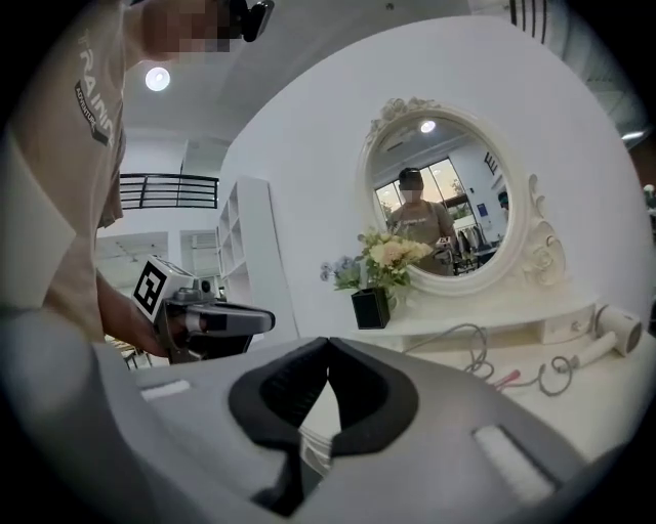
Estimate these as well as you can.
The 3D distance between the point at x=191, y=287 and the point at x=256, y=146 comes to 1807 mm.
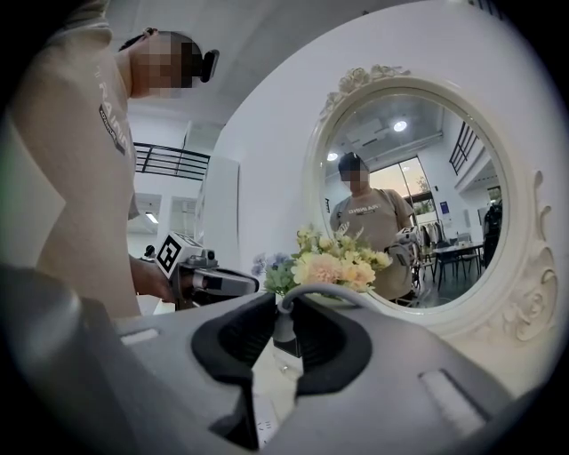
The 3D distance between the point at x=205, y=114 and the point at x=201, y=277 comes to 4805 mm.
